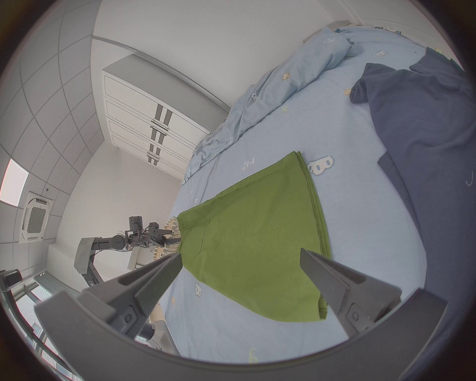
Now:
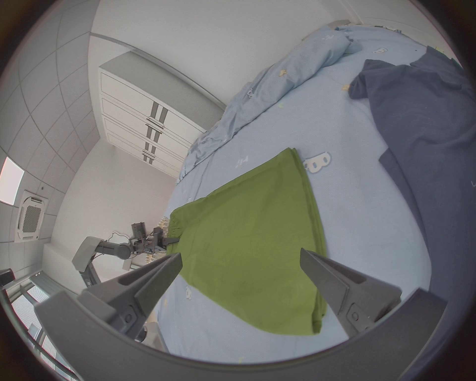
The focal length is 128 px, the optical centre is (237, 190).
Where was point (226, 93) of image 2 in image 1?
[230, 95]
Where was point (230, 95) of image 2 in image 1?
[234, 97]
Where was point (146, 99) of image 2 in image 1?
[150, 101]
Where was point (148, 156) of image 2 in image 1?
[152, 158]
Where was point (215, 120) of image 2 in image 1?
[219, 122]
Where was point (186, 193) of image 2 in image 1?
[192, 194]
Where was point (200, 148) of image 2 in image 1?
[205, 150]
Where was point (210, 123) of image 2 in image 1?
[214, 125]
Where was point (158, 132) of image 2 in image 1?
[162, 134]
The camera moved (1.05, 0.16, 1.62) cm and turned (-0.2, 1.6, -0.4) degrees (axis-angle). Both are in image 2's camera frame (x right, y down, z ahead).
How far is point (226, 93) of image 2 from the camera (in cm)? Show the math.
In image 1: (230, 95)
Lens distortion: too large to triangulate
Depth ≈ 131.8 cm
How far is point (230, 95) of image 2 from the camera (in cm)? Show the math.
In image 1: (234, 97)
Lens distortion: too large to triangulate
Depth ≈ 133.6 cm
